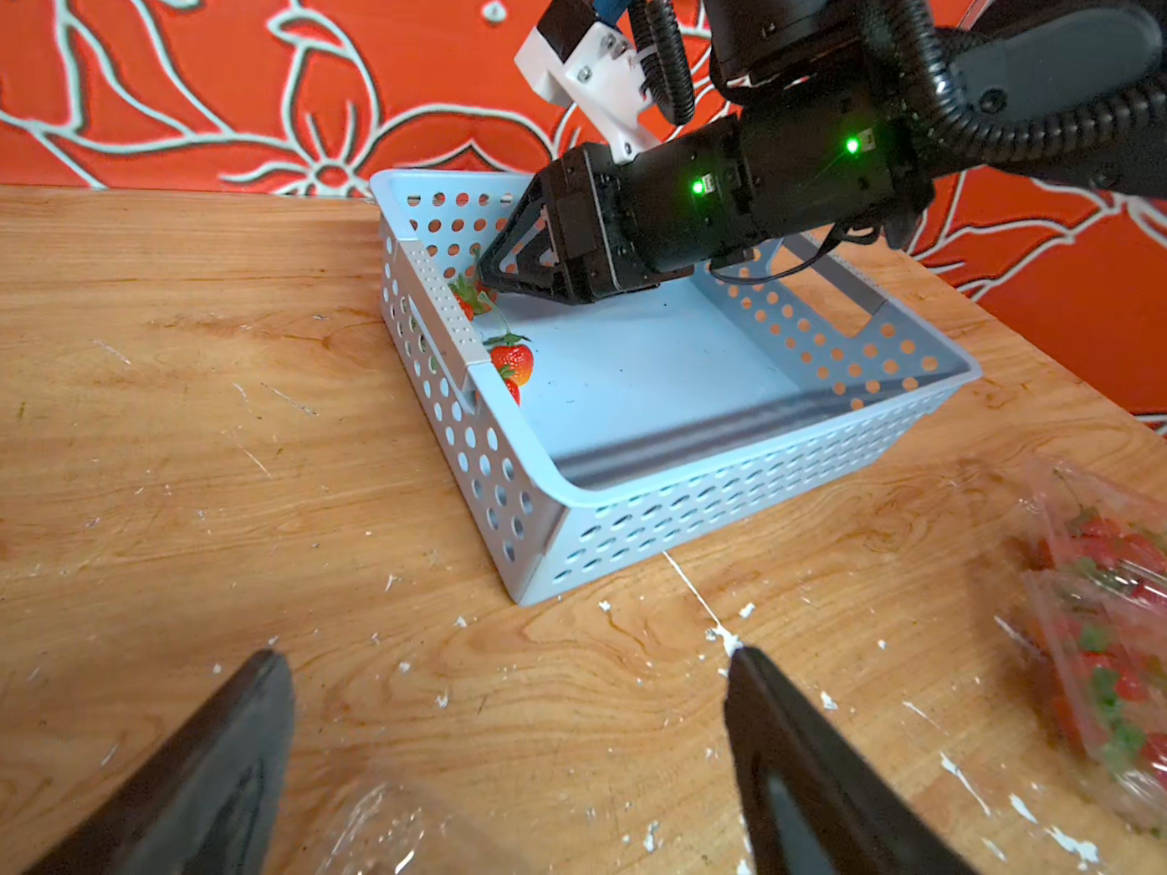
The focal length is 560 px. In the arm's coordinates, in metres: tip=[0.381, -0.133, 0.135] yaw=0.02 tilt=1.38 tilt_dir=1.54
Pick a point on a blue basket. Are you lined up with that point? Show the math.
Blue basket: at (703, 402)
Going straight down, the gripper lands at: (417, 869)
Offset right in the picture: about 0.152 m
Offset up in the picture: about 0.218 m
Picture right, in the arm's axes = (cos(yaw), sin(yaw)) = (cos(0.02), sin(0.02)) = (1.000, 0.020)
Picture up, in the arm's axes = (-sin(yaw), cos(yaw)) = (-0.020, 1.000)
Move = offset right * picture right + offset up * picture up = 0.152 * (1.000, 0.020) + 0.218 * (-0.020, 1.000) = (0.148, 0.221) m
Target = tip + move = (0.381, -0.133) + (0.148, 0.221) = (0.529, 0.088) m
Length of the move = sqrt(0.148^2 + 0.221^2) = 0.266 m
Lined up (within 0.02 m)? 0.266 >= 0.02, so no
